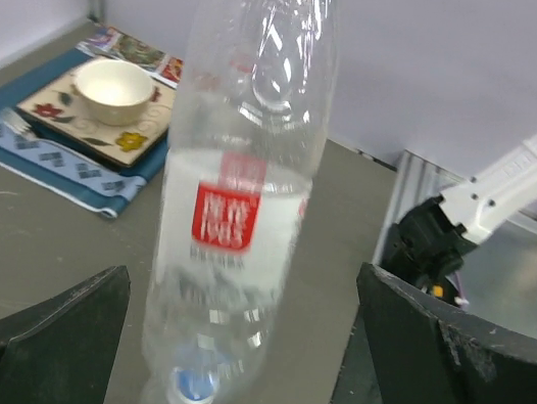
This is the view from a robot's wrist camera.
What's the approach distance from the fingertips to the bottle seen at <250, 110>? (in cm) No need to be exact. Just the number.
4
